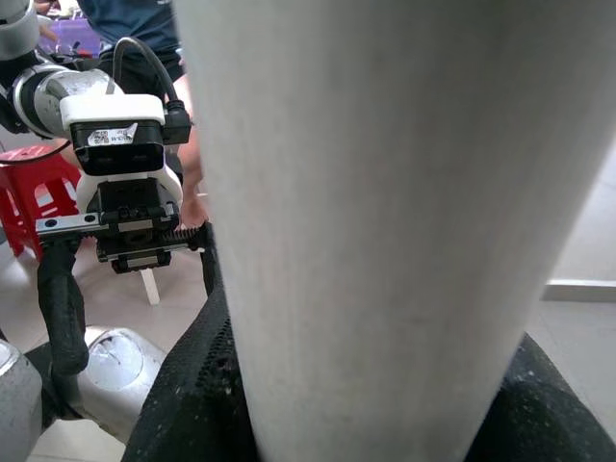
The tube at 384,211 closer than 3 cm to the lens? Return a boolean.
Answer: false
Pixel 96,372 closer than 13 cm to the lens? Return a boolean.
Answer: false
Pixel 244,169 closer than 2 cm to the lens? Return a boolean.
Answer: false
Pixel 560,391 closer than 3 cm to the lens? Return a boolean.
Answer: false
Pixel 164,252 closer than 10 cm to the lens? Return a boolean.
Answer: false
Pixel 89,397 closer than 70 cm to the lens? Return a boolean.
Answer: true
